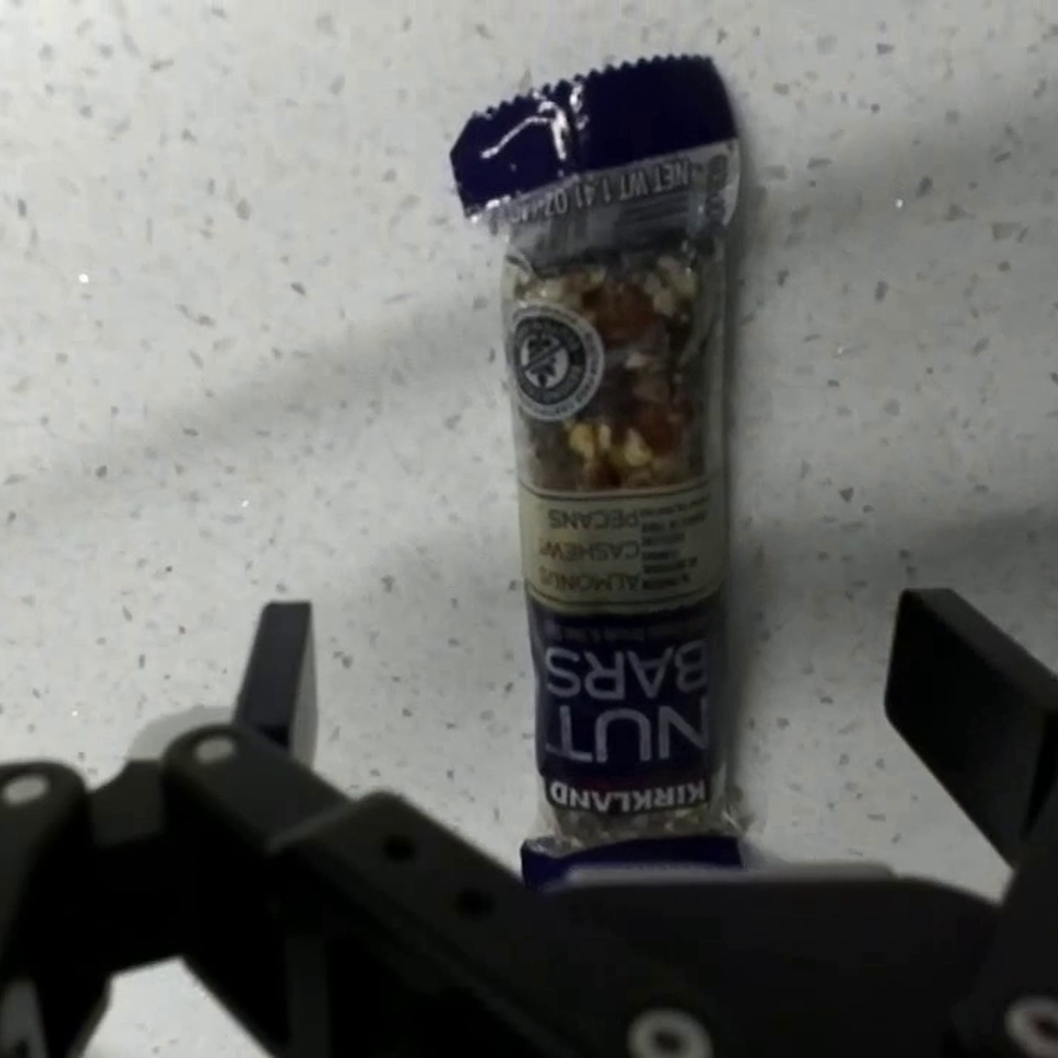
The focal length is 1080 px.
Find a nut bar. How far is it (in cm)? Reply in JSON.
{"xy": [623, 470], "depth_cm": 18.4}
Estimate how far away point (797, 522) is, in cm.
20.0
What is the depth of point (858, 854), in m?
0.223
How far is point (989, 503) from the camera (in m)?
0.194
